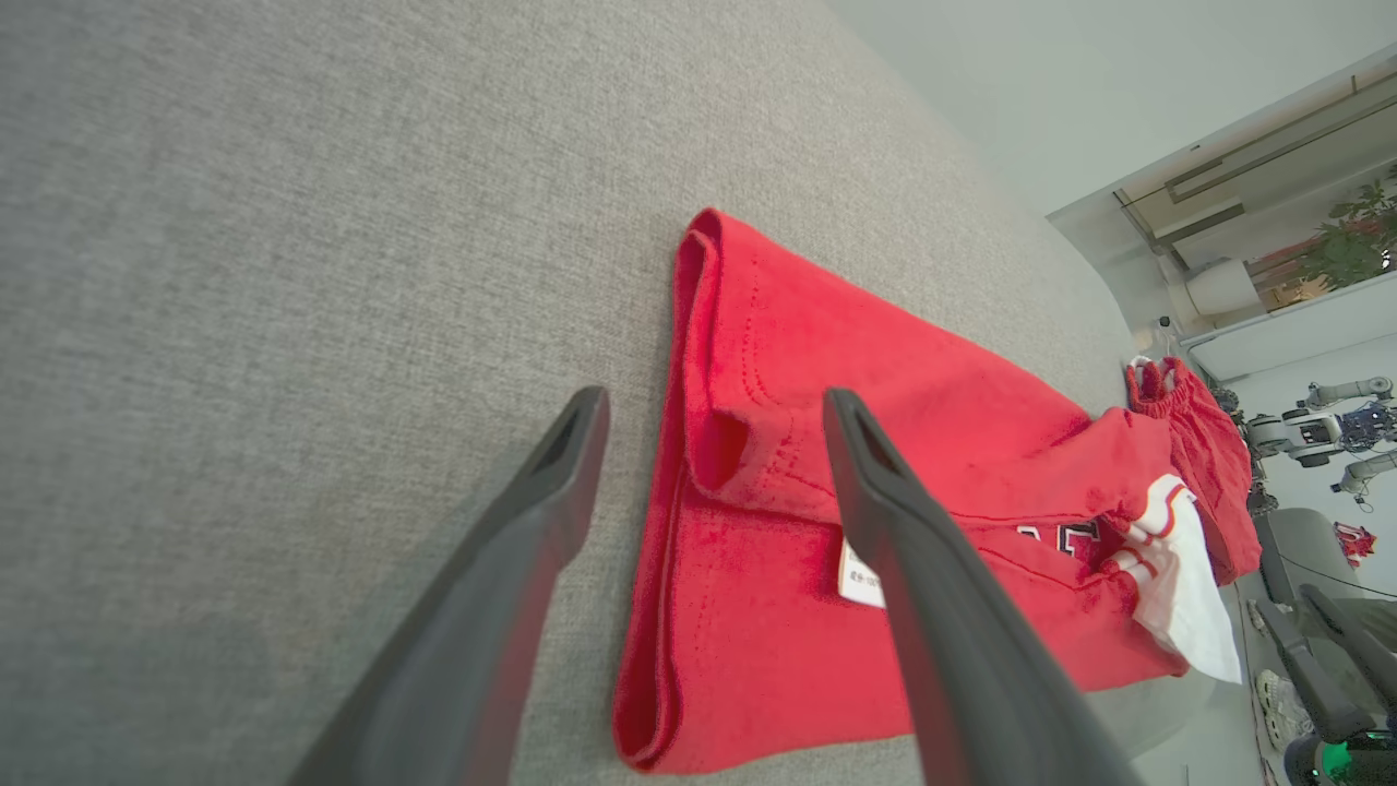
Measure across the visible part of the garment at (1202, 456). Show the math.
Real size ≈ 18.8 cm
Edges: (1158, 364), (1257, 568)
Size in the image = sqrt((1257 - 1158)^2 + (568 - 364)^2) = 227 px
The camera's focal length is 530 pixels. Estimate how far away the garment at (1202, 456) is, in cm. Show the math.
Depth = focal length * real size / size in the image = 530 * 18.8 / 227 = 43.9 cm
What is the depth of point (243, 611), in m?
0.088
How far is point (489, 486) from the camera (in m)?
0.115
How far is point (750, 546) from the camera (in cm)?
15.2
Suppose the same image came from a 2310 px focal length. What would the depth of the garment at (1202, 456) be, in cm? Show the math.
Depth = focal length * real size / size in the image = 2310 * 18.8 / 227 = 191.3 cm
